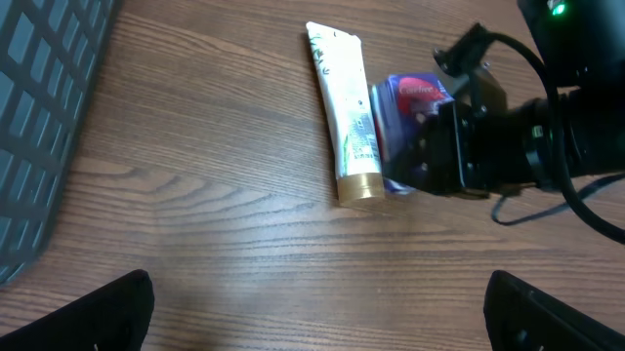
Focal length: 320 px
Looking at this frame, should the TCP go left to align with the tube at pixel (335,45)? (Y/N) N
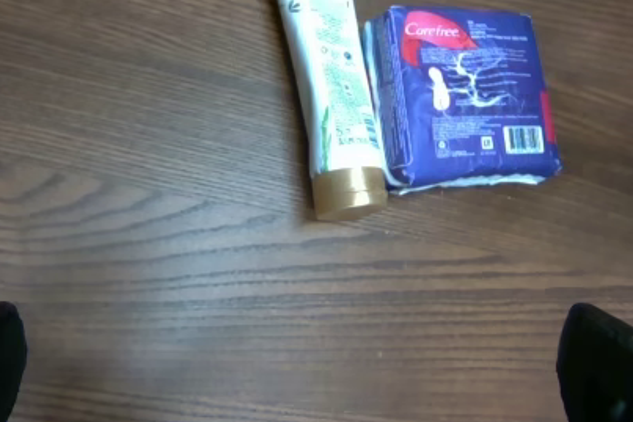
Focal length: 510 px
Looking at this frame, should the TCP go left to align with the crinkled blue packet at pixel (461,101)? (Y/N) N
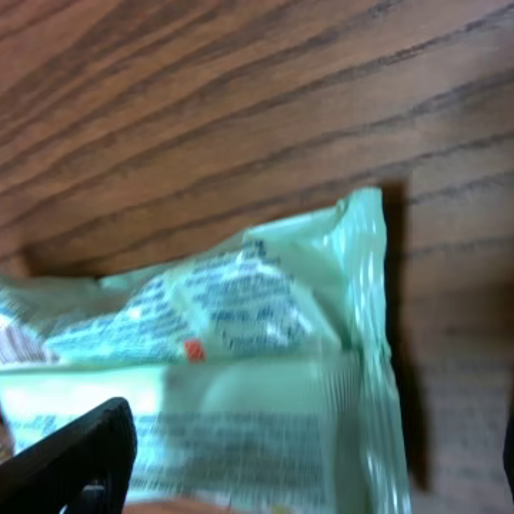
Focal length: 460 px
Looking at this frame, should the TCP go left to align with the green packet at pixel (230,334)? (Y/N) Y
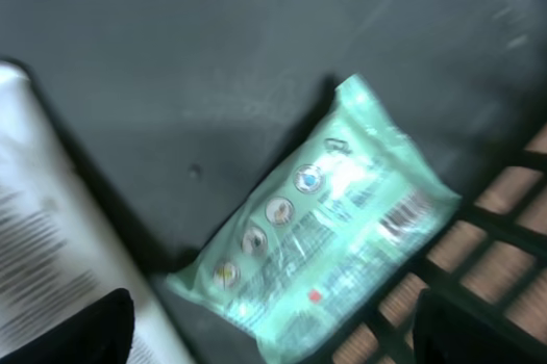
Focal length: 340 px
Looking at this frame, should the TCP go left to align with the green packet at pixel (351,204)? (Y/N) N
